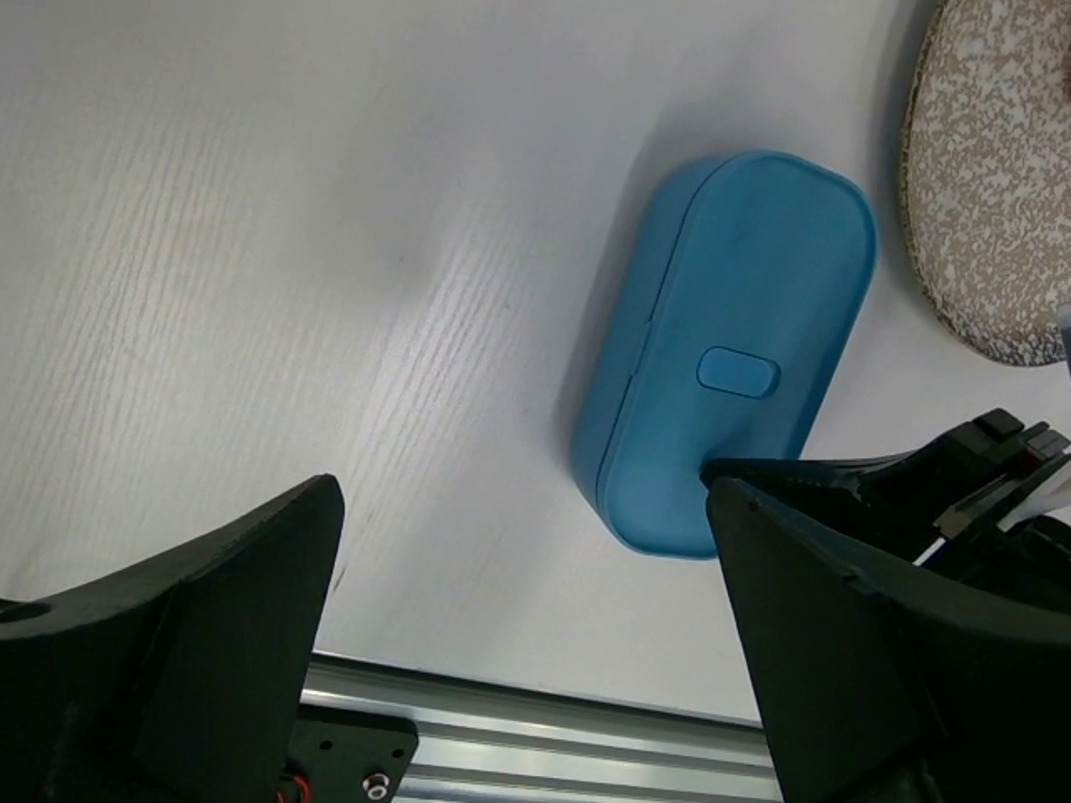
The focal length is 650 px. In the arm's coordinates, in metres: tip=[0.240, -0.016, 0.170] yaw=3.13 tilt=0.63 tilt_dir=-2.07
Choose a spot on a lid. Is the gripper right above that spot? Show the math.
Lid: pixel (772, 263)
Where the gripper would land: (419, 341)
Gap right in the image ≈ 0.148 m
Gap up in the image ≈ 0.037 m
Image right, in the arm's axes = (cos(yaw), sin(yaw)) = (cos(3.13), sin(3.13)) = (-1.000, 0.012)
Image up, in the arm's axes = (-sin(yaw), cos(yaw)) = (-0.012, -1.000)
Move = gap right · image right + gap up · image up = 0.148 · (-1.000, 0.012) + 0.037 · (-0.012, -1.000) = (-0.148, -0.035) m
Goal = tip + move = (0.240, -0.016) + (-0.148, -0.035) = (0.092, -0.051) m
Length of the move = √((-0.148)² + (-0.035)²) = 0.152 m
Lined up (within 0.02 m)? 0.152 ≥ 0.02, so no
